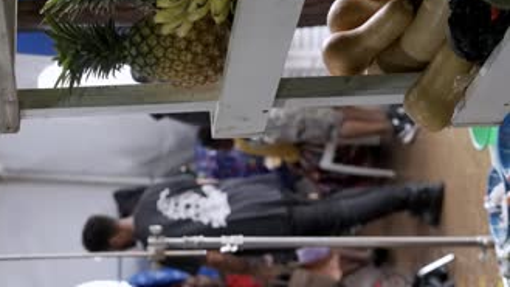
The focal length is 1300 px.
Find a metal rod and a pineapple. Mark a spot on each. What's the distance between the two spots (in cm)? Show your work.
Metal rod: pixel (324, 242), depth ≈ 455.6 cm
Pineapple: pixel (140, 51), depth ≈ 267.2 cm
Offset across the image ≈ 89.4 cm
Depth offset = 455.6 − 267.2 = 188.4 cm
Distance = √(offset across the image² + depth offset²) = √(89.4² + 188.4²) = 208.5 cm
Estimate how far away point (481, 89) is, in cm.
261.7
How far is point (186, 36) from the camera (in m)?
2.645
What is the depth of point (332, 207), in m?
6.059
